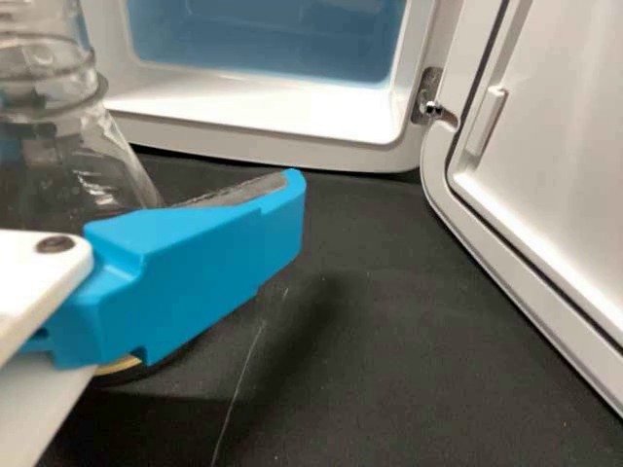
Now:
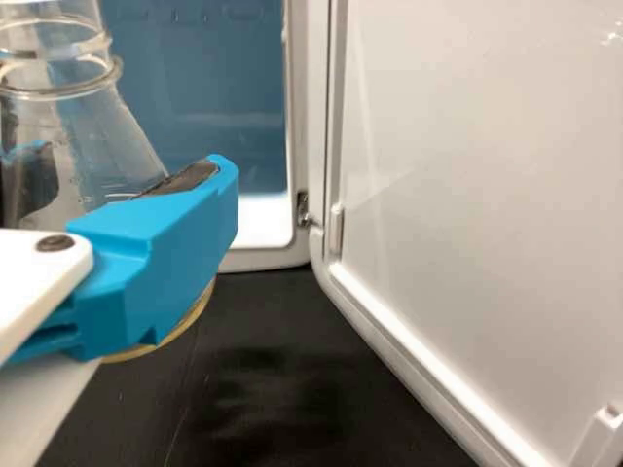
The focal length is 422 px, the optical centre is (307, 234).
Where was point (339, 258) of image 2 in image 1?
[474, 163]
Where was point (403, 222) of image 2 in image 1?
out of view
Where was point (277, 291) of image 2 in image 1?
[370, 198]
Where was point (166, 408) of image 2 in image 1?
[236, 312]
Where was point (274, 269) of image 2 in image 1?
[364, 172]
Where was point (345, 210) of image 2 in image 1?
[508, 94]
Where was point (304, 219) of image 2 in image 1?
[430, 106]
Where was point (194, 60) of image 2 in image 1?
out of view
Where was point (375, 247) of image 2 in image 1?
[557, 147]
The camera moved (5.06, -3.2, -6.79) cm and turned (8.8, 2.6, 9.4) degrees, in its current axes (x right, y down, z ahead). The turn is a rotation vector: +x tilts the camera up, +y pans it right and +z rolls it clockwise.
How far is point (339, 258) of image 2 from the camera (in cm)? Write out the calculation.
In image 1: (474, 163)
Lens distortion: small
With the camera's turn undone = (474, 163) rotated by (-8.8, -2.6, -9.4) degrees = (441, 205)
Disparity in x = 441 - 339 = 102 px
Pixels from centre = 441 - 307 = 134 px
Depth = (focal length × move right - pixels from centre × move ahead) / disparity = (422 × 5.06 - 134 × (-6.79)) / 102 = (2135.32 - (-909.86)) / 102 = 3045.18 / 102 = 29.9 cm
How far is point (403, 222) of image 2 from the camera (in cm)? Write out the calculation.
In image 1: out of view, so can't triangulate
Estimated depth ≈ 22.6 cm
